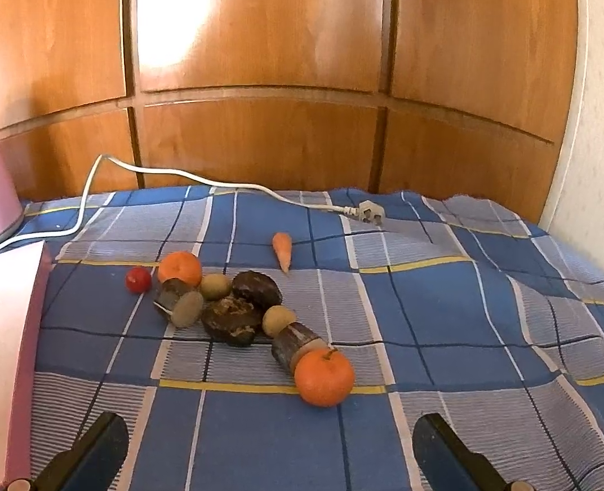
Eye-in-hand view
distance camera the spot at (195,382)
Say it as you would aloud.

nine inches

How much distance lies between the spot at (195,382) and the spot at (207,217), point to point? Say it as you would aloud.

ten inches

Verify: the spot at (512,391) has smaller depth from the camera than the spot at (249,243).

yes

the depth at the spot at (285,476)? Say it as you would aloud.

seven inches

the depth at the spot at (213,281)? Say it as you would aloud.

twelve inches

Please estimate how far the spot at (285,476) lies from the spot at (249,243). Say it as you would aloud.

eleven inches

